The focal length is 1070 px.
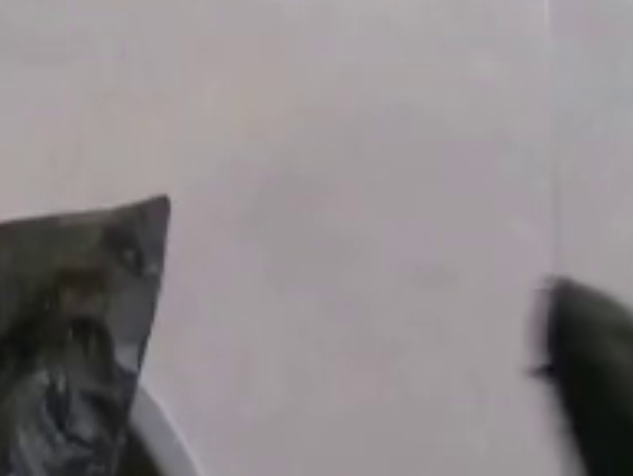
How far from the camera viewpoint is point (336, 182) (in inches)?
22.21

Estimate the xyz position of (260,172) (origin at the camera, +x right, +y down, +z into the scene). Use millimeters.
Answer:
(-30, -34, 567)

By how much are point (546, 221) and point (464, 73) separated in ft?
0.29

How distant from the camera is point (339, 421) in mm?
528

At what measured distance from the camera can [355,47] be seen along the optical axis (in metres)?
0.58

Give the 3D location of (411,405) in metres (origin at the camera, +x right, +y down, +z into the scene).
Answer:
(0.046, 0.082, 0.529)

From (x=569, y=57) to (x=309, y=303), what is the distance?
0.18m

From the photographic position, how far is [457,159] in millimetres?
565

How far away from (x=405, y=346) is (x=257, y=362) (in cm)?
7.3

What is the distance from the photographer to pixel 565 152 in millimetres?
565

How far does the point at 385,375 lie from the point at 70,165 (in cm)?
20.1

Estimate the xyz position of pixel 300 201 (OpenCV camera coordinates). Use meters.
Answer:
(-0.009, -0.018, 0.562)

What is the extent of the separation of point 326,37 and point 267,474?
232mm

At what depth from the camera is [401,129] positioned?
571 mm

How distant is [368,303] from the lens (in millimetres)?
544

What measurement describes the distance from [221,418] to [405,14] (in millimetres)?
233

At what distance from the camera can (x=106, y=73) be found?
23.08 inches

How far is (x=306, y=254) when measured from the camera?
55.3 centimetres
